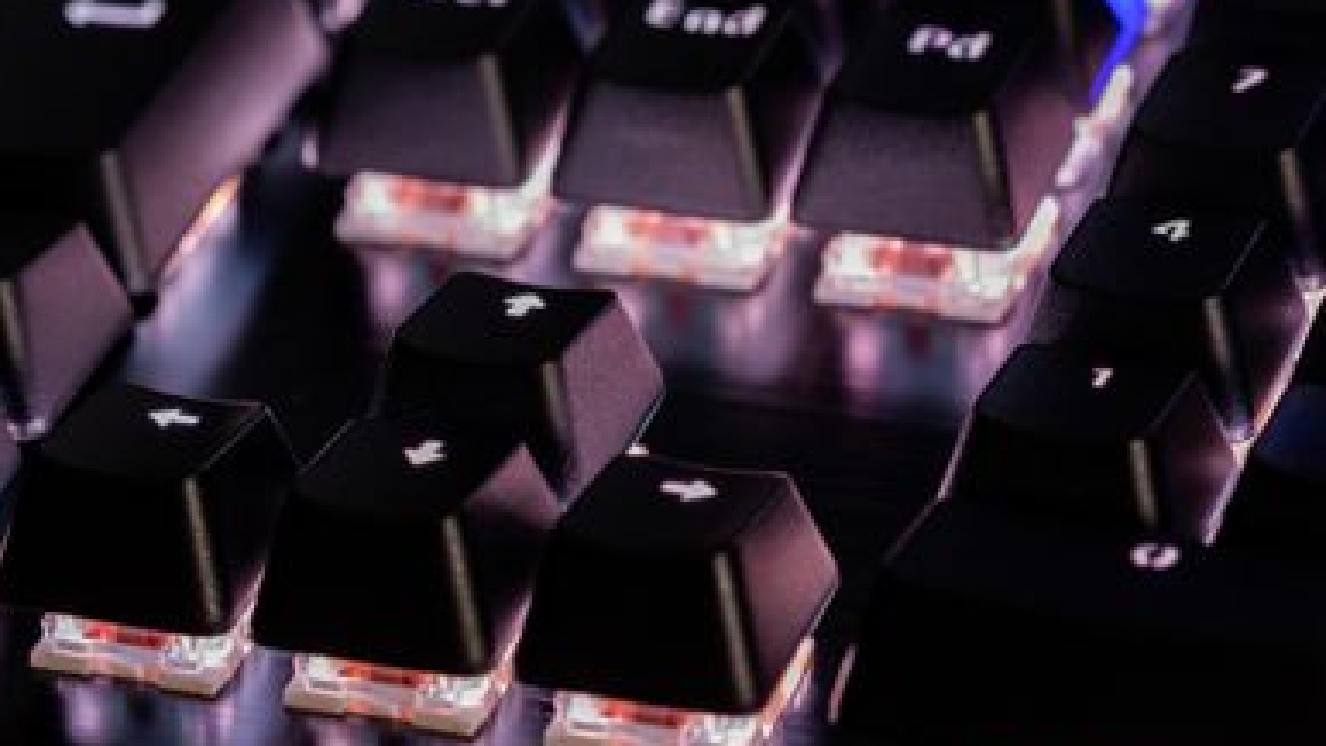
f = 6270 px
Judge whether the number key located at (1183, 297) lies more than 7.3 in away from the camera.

yes

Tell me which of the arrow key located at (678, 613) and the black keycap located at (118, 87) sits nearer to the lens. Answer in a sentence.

It's the arrow key.

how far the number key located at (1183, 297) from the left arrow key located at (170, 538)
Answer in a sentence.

It comes to 2.7 in.

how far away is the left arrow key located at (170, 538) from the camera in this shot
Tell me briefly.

Roughly 16.2 in.

